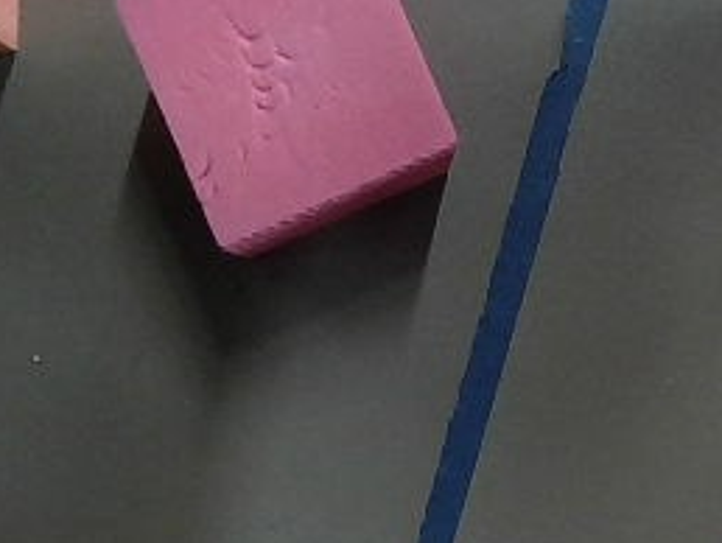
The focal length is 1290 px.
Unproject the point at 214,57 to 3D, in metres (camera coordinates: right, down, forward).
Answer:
(-0.033, -0.048, 0.298)

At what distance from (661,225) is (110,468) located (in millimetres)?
165

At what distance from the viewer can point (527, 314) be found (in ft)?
1.16

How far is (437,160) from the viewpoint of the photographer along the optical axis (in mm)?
307

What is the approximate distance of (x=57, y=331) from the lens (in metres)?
0.36

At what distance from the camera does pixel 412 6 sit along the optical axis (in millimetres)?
354

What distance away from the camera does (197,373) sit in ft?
1.17

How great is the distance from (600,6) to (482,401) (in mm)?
111

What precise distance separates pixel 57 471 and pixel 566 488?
0.461ft

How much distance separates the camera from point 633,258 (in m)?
0.35

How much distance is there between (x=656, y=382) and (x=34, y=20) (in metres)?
0.20

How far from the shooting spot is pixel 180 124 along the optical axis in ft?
0.98

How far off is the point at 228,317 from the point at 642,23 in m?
0.14

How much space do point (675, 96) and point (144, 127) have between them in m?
0.14

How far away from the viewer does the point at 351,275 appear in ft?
1.16

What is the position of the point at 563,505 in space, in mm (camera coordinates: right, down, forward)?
(56, 64, 352)

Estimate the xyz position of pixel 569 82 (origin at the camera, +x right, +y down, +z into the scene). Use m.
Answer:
(0.056, -0.051, 0.352)

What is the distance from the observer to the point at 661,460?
0.35 metres
